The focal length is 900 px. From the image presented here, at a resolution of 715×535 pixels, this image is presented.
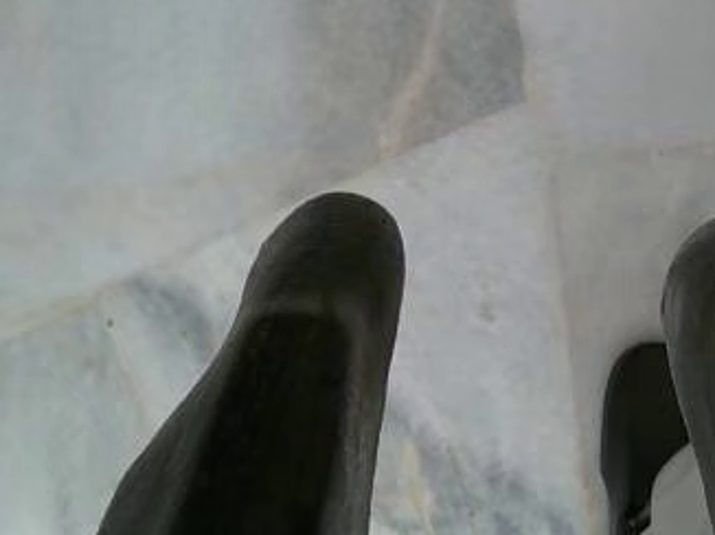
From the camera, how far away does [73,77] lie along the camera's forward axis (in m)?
0.715

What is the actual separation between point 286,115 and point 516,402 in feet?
0.889

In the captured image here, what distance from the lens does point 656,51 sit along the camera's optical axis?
0.617 meters

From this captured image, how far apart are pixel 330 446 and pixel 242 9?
66.0 cm

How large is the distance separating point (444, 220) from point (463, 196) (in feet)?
0.074

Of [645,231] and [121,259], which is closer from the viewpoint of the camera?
[645,231]

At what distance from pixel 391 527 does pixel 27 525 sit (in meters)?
0.274

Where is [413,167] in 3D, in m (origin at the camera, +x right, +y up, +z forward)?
(0.041, 0.073, 0.652)

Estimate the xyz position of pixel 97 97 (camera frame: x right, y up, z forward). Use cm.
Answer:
(-19.8, 13.1, 71.0)

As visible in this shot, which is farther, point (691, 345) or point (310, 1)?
point (310, 1)

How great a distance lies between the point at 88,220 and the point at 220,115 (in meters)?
0.128

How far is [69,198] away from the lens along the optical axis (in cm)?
71.1

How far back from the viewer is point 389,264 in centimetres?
10.1

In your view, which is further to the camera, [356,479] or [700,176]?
[700,176]

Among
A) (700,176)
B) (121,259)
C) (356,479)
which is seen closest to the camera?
(356,479)

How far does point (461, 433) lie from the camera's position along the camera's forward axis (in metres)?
0.637

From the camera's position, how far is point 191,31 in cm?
69.5

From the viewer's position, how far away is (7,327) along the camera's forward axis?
717 mm

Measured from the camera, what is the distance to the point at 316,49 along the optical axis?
2.206 feet

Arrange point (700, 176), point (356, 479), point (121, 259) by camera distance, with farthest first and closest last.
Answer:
1. point (121, 259)
2. point (700, 176)
3. point (356, 479)

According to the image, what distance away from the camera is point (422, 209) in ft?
2.130

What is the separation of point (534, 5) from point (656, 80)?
105 mm

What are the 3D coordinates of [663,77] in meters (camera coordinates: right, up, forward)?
(0.219, 0.137, 0.616)
